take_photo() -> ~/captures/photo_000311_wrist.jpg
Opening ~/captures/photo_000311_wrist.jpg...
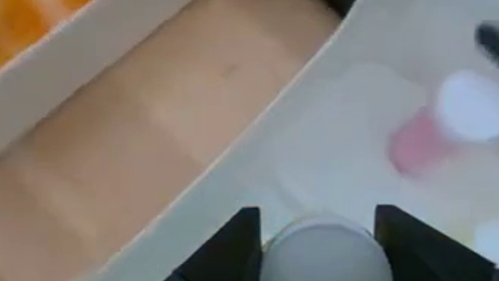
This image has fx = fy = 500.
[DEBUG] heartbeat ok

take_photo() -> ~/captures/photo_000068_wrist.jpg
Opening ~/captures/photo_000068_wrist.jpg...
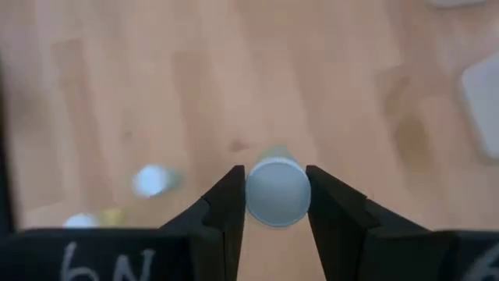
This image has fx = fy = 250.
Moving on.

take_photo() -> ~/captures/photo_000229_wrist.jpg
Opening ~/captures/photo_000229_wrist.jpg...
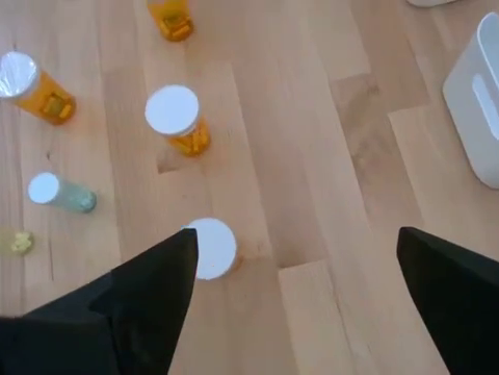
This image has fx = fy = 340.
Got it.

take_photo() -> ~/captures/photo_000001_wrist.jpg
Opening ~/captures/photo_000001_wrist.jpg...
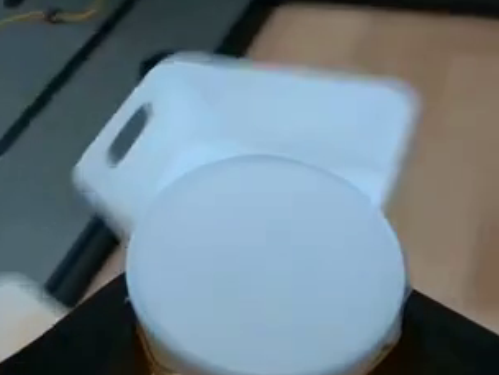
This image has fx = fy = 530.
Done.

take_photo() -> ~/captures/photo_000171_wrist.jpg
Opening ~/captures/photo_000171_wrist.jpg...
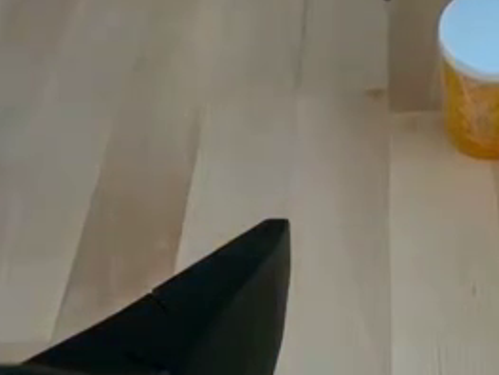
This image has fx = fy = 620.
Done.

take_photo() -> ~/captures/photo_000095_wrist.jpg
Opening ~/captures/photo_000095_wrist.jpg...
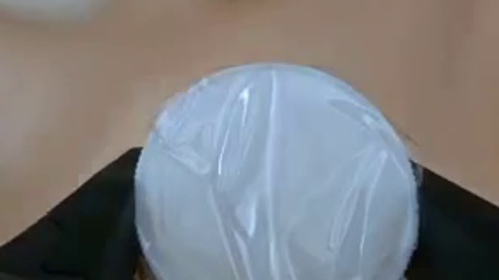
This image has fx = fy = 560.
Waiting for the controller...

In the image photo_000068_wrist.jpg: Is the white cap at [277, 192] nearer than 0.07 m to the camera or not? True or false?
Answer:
False.
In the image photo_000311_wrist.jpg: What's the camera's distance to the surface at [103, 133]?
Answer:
0.233 m.
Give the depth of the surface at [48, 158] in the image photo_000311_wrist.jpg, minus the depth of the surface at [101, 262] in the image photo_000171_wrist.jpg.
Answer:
-0.063 m.
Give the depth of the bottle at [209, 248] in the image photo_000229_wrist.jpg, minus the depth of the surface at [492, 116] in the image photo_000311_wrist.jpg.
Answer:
0.088 m.
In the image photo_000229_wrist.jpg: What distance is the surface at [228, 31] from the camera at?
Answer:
0.375 m.
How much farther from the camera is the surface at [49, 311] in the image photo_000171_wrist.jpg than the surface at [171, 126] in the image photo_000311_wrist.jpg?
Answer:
0.053 m.
